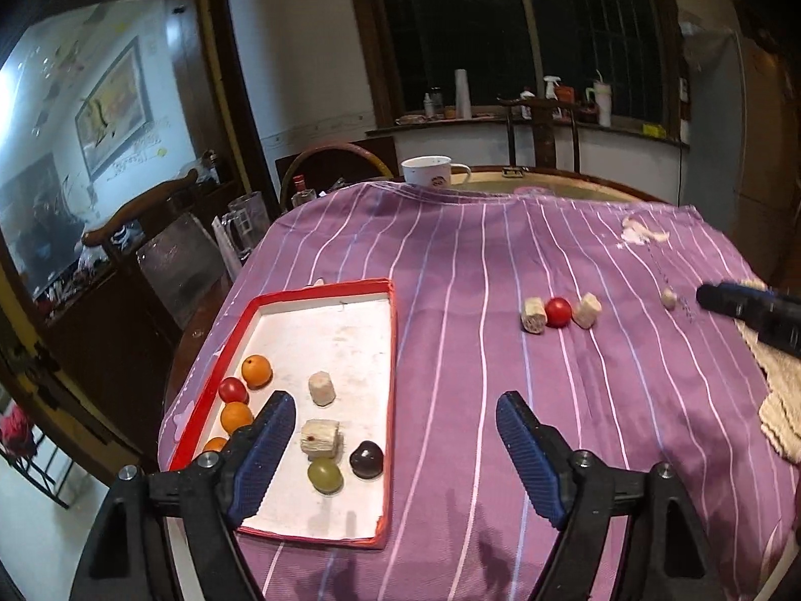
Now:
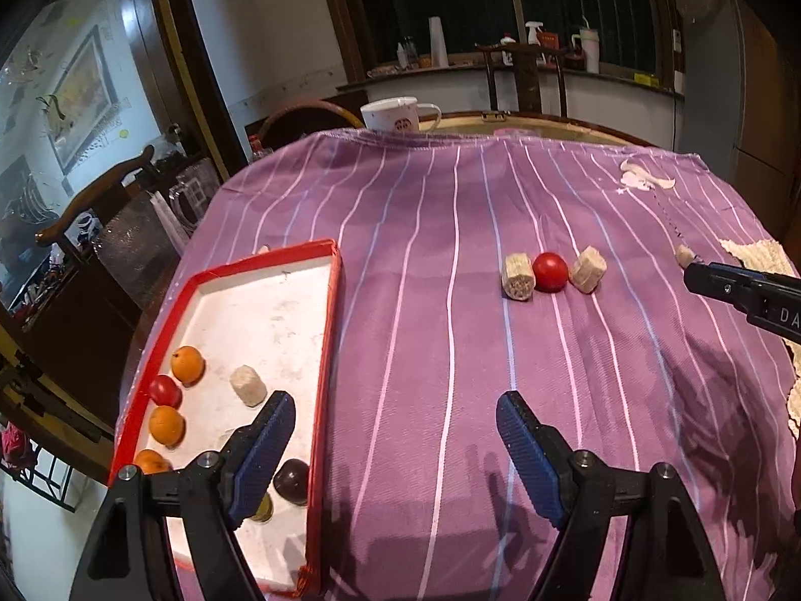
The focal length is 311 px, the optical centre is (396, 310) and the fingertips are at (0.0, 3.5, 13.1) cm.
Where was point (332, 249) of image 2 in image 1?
[388, 287]
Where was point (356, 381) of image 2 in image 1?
[411, 389]
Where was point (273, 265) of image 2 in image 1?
[333, 296]
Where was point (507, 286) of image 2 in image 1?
[525, 322]
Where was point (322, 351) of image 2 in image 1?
[390, 365]
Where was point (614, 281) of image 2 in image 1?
[608, 319]
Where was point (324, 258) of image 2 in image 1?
[379, 294]
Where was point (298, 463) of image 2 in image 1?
[372, 444]
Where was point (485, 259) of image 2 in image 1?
[508, 301]
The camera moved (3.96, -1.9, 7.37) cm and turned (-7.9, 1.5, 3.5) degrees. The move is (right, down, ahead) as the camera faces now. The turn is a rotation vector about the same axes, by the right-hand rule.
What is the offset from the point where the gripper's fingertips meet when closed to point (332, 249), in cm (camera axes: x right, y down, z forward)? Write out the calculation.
Same point in image 1: (388, 287)
Lens distortion: small
With the camera's turn undone = (388, 287) rotated by (7.9, -1.5, -3.5) degrees = (377, 244)
Disparity in x = 377 - 332 = 45 px
Pixels from centre = 377 - 396 = -19 px
Depth = (focal length · move right - pixels from centre · move ahead) / disparity = (311 · 3.96 - (-19) · 7.37) / 45 = (1231.56 - (-140.03)) / 45 = 1371.59 / 45 = 30.5 cm
Right of the camera ≈ -6.5 cm
Down from the camera ≈ -6.2 cm
Offset = (right, down, depth) - fingertips = (-6.5, -6.2, 30.5) - (0.0, 3.5, 13.1) = (-6.5, -9.7, 17.4) cm
Between the fingers? no
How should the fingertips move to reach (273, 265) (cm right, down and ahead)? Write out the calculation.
Same point in image 1: (333, 296)
Lens distortion: too large to triangulate
Depth ≈ 32.3 cm
Right of the camera ≈ -13.6 cm
Down from the camera ≈ -5.0 cm
Offset = (right, down, depth) - fingertips = (-13.6, -5.0, 32.3) - (0.0, 3.5, 13.1) = (-13.6, -8.5, 19.2) cm
Between the fingers? no
